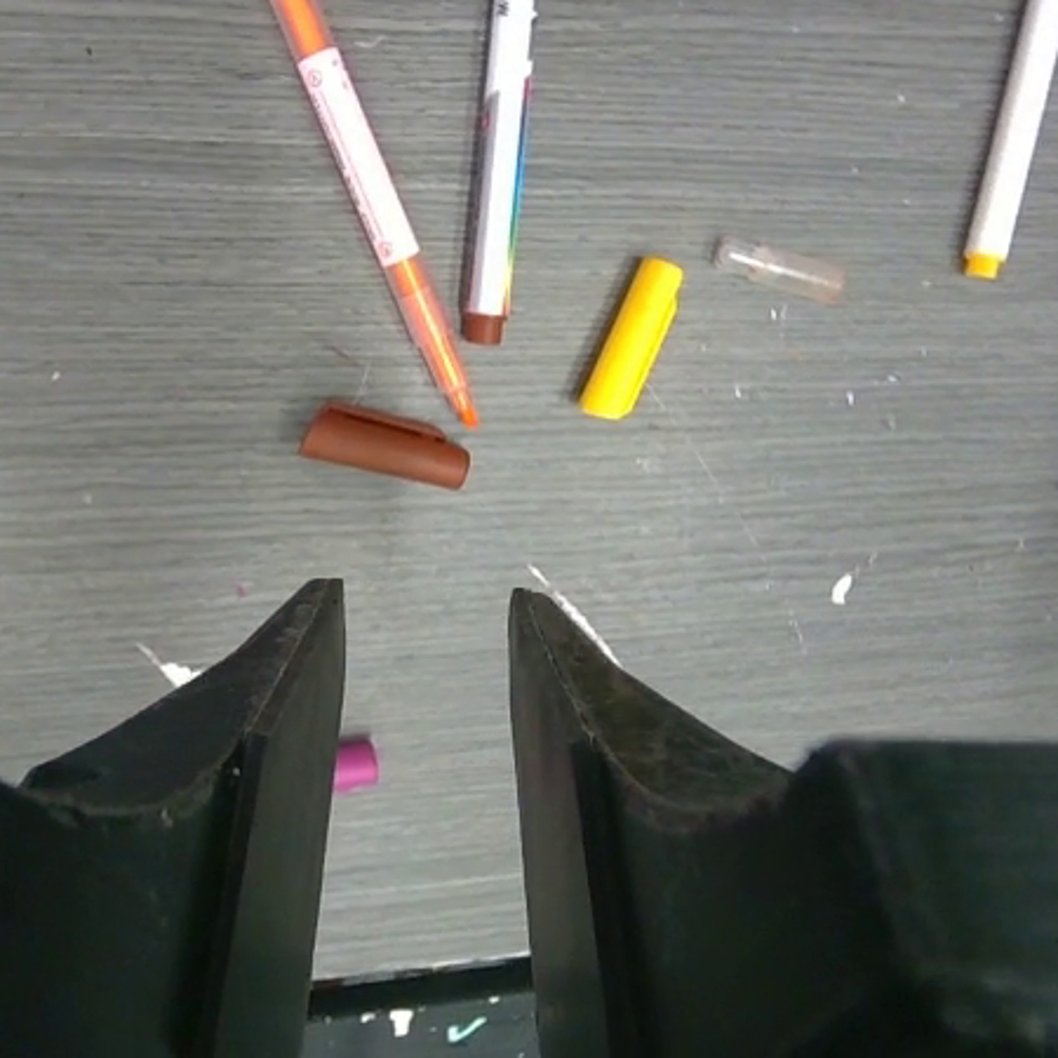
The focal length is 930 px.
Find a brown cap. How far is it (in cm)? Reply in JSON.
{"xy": [353, 436], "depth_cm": 22.3}
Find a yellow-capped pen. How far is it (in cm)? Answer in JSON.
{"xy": [1028, 52], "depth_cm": 23.5}
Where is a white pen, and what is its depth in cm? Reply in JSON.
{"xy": [506, 92], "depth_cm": 21.1}
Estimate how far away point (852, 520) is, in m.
0.27
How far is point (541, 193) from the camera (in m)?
0.23
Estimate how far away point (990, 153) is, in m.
0.24
